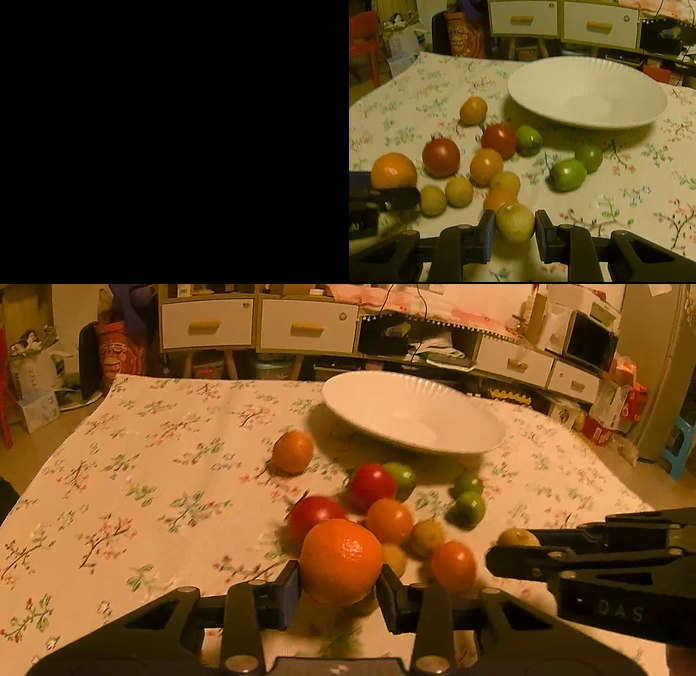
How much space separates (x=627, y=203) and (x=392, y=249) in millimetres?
190

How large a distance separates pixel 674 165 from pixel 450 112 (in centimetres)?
29.8

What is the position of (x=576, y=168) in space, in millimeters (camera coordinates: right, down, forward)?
(47, 23, 214)

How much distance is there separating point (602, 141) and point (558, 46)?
112.5cm

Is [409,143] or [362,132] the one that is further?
[362,132]

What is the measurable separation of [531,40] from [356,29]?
122.1 cm

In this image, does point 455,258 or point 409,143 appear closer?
point 455,258

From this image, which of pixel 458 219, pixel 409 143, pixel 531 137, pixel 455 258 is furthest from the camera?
pixel 409 143

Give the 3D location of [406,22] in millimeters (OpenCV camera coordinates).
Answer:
(-773, -816, 1433)

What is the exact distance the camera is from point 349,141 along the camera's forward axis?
0.309m

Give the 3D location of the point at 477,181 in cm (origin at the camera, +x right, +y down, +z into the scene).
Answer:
(-4.1, 3.7, 22.6)

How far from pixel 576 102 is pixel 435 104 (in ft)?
0.690

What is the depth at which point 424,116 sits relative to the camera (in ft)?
1.122

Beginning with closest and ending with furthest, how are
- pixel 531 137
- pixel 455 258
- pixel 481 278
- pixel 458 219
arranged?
pixel 455 258 → pixel 481 278 → pixel 458 219 → pixel 531 137

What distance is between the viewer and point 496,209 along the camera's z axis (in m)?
0.177

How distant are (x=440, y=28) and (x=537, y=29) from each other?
0.617 m

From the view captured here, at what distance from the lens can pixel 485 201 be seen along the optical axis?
0.188m

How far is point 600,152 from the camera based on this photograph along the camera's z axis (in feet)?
0.762

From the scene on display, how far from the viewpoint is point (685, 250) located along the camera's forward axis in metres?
0.155

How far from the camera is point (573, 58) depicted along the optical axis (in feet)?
1.284

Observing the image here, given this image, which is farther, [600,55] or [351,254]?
[600,55]

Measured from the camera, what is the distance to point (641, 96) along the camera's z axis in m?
0.316

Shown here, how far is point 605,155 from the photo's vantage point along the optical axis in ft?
0.840
